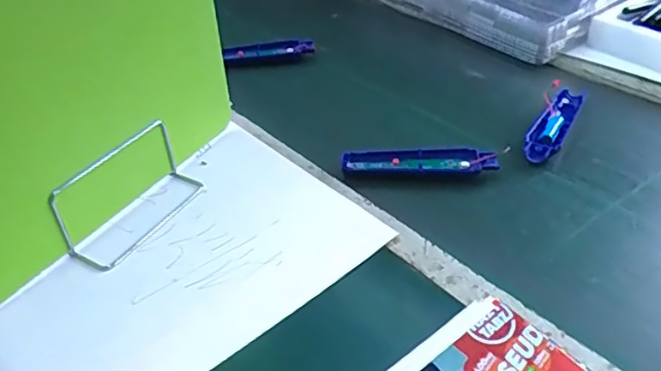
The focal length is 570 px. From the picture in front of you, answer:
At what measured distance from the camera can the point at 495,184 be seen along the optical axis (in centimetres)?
63.4

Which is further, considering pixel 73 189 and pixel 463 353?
pixel 73 189

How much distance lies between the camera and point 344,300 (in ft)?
1.658

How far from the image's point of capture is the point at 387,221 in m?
0.585

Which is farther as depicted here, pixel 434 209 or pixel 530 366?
pixel 434 209

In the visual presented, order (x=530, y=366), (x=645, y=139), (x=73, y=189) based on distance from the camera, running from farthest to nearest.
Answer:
(x=645, y=139), (x=73, y=189), (x=530, y=366)

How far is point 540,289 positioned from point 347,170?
239 millimetres

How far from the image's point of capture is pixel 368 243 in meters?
0.561

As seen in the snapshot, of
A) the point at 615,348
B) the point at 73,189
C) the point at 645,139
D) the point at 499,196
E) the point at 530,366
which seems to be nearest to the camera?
the point at 530,366

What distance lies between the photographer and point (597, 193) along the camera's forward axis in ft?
2.031

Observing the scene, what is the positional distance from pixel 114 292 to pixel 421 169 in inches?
13.56

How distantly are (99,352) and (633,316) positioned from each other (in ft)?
1.536

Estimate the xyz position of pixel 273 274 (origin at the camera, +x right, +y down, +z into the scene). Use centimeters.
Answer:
(-5.4, 8.4, 54.1)

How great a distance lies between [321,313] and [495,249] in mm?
196

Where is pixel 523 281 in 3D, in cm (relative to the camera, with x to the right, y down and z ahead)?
(18.1, 9.0, 54.3)

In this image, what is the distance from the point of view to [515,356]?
0.442 m

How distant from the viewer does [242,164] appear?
673 mm

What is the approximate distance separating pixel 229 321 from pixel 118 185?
0.200m

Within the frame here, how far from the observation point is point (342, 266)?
548mm

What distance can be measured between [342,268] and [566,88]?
1.380 feet

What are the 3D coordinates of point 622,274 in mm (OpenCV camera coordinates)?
(270, 82, 536)

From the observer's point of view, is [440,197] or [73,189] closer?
[73,189]

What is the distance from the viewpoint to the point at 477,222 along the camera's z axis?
60.6 centimetres
